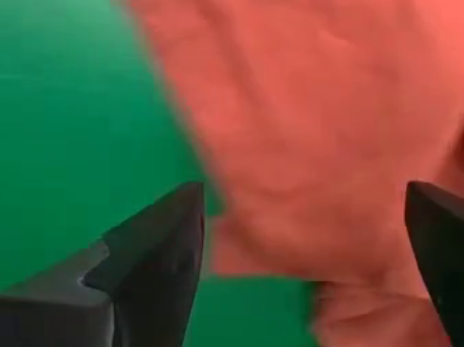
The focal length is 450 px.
From the gripper's perspective, how far above or below its aim is the orange towel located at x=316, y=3 in m? Reply in plain English.
=> Roughly 0.038 m up.
For this image, determine the depth of the orange towel. Give it in m. Reply in plain English.
=> Close to 0.186 m.
What lateral correction lines the TCP up with the orange towel in m? Reply in plain English.
=> Best guess: 0.009 m right.
